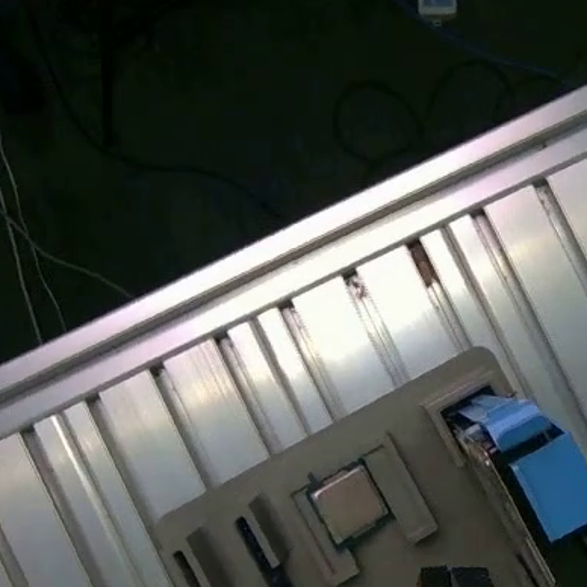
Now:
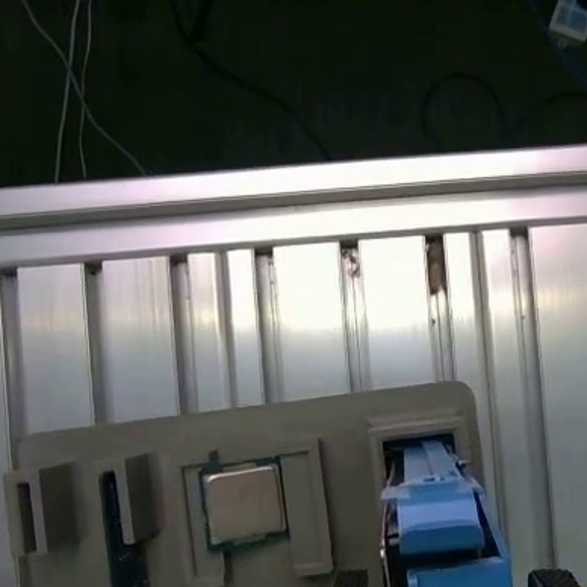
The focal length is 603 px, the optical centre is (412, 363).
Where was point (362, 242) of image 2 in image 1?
[359, 268]
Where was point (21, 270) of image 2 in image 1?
[102, 393]
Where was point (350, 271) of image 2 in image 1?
[357, 294]
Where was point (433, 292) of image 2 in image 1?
[428, 285]
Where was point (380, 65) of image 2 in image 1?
[283, 105]
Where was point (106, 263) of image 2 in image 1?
[166, 362]
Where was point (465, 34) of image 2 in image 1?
[347, 48]
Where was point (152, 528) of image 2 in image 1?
[284, 550]
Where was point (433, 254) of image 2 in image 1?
[417, 256]
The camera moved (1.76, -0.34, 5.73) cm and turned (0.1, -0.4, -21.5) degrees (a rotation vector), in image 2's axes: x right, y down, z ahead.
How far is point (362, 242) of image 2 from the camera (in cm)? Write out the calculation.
In image 1: (359, 268)
Lens distortion: small
With the camera's turn undone = (359, 268) rotated by (-0.1, 0.4, 21.5) degrees = (401, 257)
Shift in x = 401 − 362 = 39 px
Pixels from centre = 401 − 412 = -11 px
Depth = (focal length × move right − pixels from centre × move ahead) ÷ shift = (603 × 1.76 − (-11) × 5.73) ÷ 39 = (1061.28 − (-63.03)) ÷ 39 = 1124.31 ÷ 39 = 28.8 cm
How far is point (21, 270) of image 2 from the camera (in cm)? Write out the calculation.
In image 1: (102, 393)
Lens distortion: small
With the camera's turn undone = (102, 393) rotated by (-0.1, 0.4, 21.5) degrees = (118, 279)
Shift in x = 118 − 21 = 97 px
Pixels from centre = 118 − 412 = -294 px
Depth = (focal length × move right − pixels from centre × move ahead) ÷ shift = (603 × 1.76 − (-294) × 5.73) ÷ 97 = (1061.28 − (-1684.62)) ÷ 97 = 2745.9 ÷ 97 = 28.3 cm
